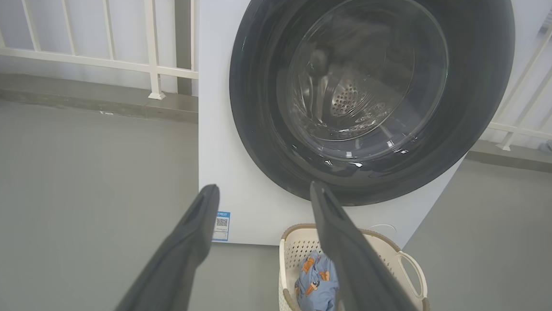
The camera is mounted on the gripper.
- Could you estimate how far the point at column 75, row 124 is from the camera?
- 106.9 cm
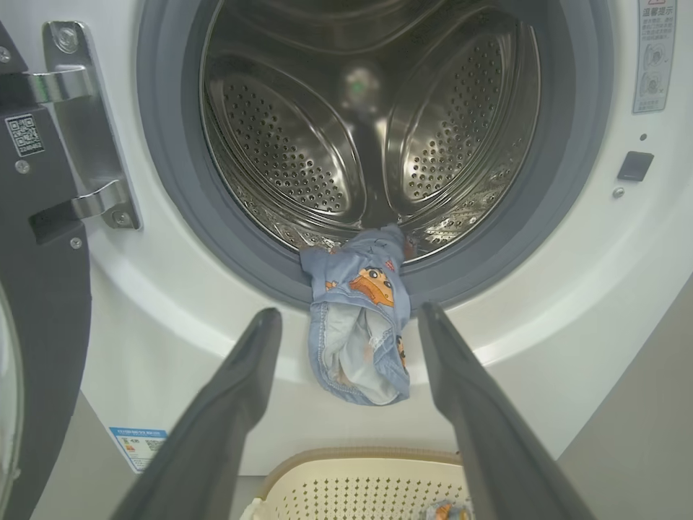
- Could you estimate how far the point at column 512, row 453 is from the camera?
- 5.9 cm
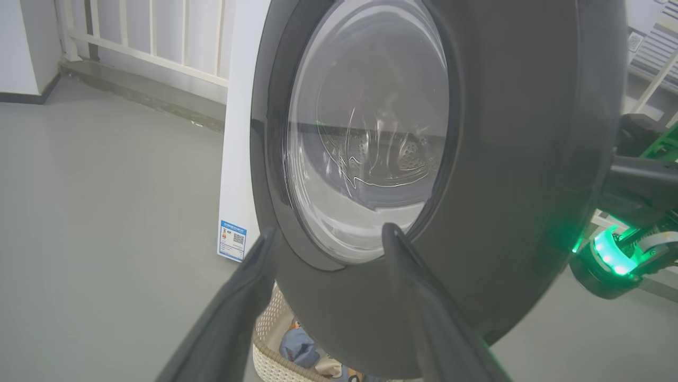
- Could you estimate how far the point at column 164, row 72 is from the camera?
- 149.2 cm
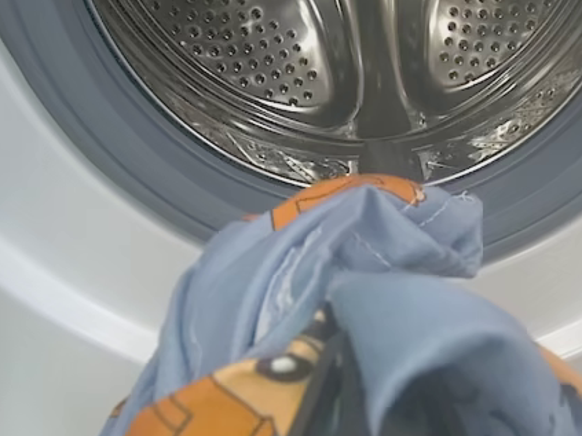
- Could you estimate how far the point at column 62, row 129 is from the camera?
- 34.8 cm
